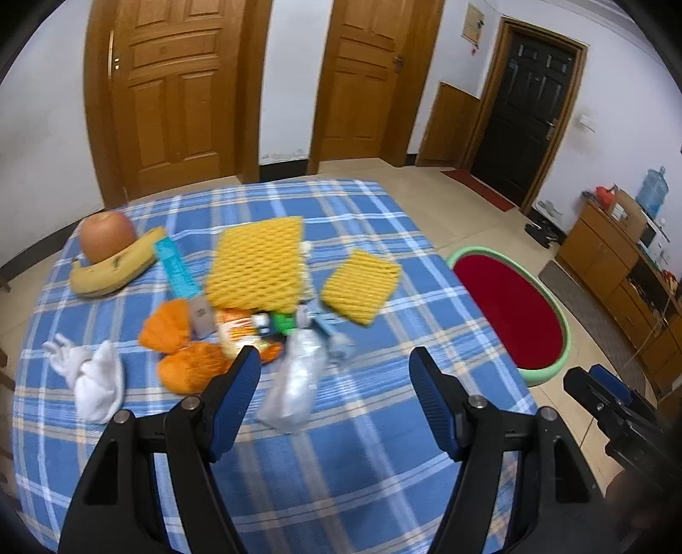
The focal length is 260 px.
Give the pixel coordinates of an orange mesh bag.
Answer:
(183, 345)

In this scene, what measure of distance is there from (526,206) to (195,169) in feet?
9.517

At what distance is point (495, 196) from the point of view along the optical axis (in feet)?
7.365

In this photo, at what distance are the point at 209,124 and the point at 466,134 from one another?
2.513m

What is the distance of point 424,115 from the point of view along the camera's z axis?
188.9 centimetres

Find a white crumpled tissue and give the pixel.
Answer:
[92,377]

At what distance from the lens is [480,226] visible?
1.654 meters

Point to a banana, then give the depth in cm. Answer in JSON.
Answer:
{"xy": [115, 269], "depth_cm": 19.4}

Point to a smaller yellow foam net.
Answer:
(361, 287)

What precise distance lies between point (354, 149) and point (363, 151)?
11.0 cm

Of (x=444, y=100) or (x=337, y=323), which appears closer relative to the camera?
(x=337, y=323)

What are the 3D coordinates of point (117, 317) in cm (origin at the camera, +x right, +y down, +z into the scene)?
(-21.9, 3.5, 19.0)

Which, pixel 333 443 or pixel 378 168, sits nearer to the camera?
pixel 333 443

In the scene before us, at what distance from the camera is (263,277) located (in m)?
0.192

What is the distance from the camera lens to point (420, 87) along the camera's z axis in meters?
1.615

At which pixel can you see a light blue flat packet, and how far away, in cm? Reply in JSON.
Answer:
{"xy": [177, 266], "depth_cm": 18.3}

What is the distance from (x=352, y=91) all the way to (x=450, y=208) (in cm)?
116.7

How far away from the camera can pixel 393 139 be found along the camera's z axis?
2.054 metres

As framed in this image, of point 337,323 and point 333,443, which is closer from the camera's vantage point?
point 333,443

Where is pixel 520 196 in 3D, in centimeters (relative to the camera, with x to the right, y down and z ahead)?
(190.9, -89.3, 215.4)

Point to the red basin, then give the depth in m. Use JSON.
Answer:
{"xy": [512, 311], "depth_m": 0.428}

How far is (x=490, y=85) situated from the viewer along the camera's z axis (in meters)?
1.788

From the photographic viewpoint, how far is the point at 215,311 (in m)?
0.196
